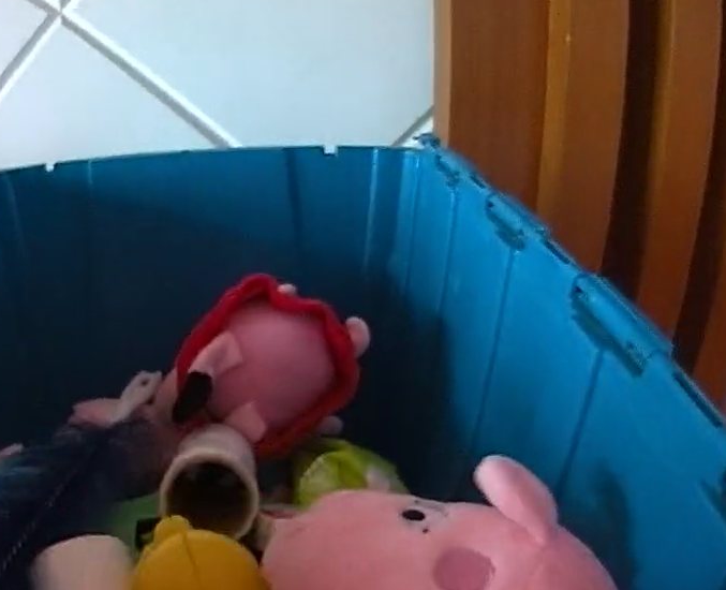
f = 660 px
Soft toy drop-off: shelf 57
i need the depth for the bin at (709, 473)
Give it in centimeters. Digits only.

16

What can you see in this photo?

A blue plastic bin holding pink plush toys, a hollow tube, a yellow object and other items, beside slatted wood on a tiled floor.

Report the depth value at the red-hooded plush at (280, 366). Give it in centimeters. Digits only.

37

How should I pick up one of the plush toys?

Grip its soft body gently.

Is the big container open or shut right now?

It's open.

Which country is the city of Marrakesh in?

Morocco

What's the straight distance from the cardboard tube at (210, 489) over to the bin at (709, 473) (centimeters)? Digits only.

21

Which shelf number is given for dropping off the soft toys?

Shelf 57

